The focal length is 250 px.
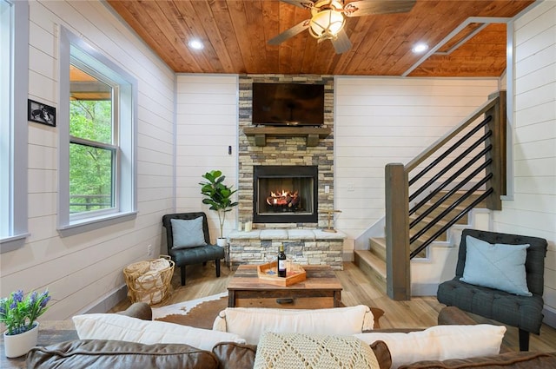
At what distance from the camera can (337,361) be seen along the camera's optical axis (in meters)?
0.69

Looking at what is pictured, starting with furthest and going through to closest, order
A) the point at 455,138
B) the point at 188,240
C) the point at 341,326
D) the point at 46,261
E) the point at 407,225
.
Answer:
the point at 455,138 → the point at 188,240 → the point at 407,225 → the point at 46,261 → the point at 341,326

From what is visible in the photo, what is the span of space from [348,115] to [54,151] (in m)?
3.80

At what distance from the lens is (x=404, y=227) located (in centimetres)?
271

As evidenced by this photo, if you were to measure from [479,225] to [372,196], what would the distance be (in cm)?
155

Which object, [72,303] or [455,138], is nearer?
[72,303]

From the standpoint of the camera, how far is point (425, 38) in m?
3.15

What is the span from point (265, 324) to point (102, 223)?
219 centimetres

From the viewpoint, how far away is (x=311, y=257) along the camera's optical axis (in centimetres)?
369

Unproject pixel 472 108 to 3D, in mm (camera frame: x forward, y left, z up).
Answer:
(4191, -3223, 1255)

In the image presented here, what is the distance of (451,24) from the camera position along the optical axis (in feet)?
9.49

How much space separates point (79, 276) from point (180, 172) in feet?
7.17

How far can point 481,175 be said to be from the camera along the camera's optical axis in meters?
4.18

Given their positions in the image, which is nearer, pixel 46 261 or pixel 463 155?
pixel 46 261

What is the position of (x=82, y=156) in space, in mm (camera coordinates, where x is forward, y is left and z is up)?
(2371, 1840, 261)

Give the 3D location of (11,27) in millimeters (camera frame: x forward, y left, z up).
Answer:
(1615, 1703, 1006)

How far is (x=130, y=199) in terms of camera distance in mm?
2910

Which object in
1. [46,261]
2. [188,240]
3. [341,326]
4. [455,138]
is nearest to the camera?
[341,326]

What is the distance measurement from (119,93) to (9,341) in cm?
267

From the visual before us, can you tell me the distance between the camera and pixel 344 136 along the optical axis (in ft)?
13.9

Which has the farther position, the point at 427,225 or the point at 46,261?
the point at 427,225

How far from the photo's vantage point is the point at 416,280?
2.86m

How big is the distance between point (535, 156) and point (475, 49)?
1.92 meters
